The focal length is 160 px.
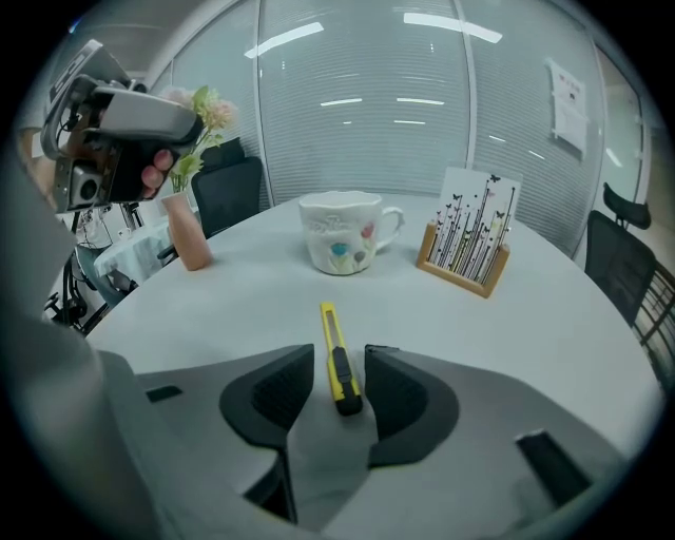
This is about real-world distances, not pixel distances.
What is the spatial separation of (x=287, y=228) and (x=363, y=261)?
243 millimetres

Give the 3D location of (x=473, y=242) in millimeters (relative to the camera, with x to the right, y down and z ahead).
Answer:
(161, -30, 155)

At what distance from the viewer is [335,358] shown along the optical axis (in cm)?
11.2

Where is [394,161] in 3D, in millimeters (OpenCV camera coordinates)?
(277, -510, 665)

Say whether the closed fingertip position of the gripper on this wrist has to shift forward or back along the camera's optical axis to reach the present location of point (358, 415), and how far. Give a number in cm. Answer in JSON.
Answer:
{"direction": "back", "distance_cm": 1.8}

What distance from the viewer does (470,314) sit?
13.4 cm

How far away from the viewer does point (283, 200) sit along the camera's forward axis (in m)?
0.954

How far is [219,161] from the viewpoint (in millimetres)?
781

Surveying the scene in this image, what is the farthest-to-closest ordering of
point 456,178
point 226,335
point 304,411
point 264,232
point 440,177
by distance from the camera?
1. point 440,177
2. point 264,232
3. point 456,178
4. point 226,335
5. point 304,411

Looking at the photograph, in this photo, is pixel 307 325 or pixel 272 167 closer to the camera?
pixel 307 325

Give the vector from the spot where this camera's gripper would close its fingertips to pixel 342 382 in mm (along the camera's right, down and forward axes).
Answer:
(10, 20, -19)

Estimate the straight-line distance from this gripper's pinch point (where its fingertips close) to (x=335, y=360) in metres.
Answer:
0.020

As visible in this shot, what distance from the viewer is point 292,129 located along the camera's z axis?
2.267 feet

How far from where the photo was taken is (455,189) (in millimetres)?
155

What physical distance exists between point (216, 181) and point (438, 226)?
4.018 ft

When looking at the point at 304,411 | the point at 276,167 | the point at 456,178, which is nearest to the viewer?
the point at 304,411

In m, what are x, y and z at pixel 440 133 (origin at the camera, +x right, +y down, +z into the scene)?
(0.470, -0.613, 0.524)

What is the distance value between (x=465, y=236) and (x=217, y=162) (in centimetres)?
129.1

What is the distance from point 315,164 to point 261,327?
0.888m

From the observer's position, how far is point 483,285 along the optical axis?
150mm

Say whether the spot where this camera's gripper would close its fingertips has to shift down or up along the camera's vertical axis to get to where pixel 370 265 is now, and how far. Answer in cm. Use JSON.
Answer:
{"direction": "up", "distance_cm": 5.6}

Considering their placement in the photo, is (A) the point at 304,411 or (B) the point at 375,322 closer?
(A) the point at 304,411

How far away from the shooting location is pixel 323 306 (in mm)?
153

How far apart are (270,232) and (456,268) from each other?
14.27 inches

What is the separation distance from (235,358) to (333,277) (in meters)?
0.136

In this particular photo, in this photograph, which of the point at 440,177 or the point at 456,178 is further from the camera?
the point at 440,177

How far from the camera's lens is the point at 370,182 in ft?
2.481
